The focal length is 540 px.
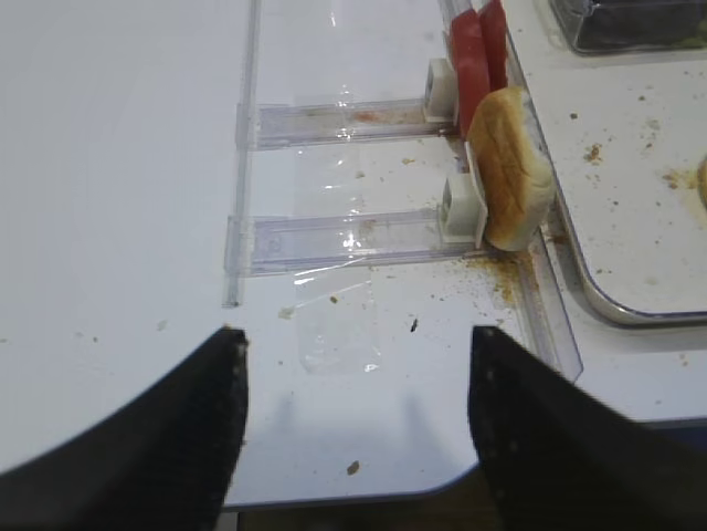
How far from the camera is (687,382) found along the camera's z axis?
0.278m

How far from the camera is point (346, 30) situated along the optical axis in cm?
44.9

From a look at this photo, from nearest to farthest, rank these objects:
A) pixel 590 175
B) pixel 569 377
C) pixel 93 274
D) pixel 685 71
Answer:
pixel 569 377, pixel 93 274, pixel 590 175, pixel 685 71

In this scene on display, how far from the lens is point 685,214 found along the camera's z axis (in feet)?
1.091

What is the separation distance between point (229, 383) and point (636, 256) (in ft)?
0.934

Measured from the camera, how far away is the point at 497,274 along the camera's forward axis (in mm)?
316

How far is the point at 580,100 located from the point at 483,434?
0.342 m

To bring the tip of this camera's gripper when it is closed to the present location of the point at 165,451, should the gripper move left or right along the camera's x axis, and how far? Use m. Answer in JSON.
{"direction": "left", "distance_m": 0.026}

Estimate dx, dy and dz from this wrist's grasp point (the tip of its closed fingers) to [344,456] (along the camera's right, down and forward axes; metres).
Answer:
(-0.006, 0.077, 0.142)

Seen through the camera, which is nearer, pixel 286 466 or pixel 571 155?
pixel 286 466

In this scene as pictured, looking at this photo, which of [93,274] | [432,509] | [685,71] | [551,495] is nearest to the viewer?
[551,495]

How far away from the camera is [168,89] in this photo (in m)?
0.415

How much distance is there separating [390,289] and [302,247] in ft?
0.199

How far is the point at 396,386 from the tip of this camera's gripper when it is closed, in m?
0.169

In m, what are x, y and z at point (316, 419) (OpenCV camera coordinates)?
(-0.019, 0.091, 0.273)

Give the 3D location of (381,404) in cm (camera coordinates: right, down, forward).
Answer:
(1.4, 8.4, 27.6)

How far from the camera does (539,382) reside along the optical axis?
90 mm

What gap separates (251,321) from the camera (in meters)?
0.304

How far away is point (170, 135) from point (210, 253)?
4.31 inches

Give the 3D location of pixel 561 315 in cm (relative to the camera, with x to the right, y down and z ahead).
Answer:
(11.4, 4.2, 30.1)

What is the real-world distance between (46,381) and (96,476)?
26.6 cm

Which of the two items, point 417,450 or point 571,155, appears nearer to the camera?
point 417,450

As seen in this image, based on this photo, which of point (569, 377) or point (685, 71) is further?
point (685, 71)

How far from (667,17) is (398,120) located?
0.701ft

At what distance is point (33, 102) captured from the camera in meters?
0.413

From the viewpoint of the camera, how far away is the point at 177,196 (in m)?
0.356

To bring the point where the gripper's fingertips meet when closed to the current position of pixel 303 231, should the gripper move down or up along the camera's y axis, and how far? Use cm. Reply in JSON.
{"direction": "up", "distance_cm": 3.3}
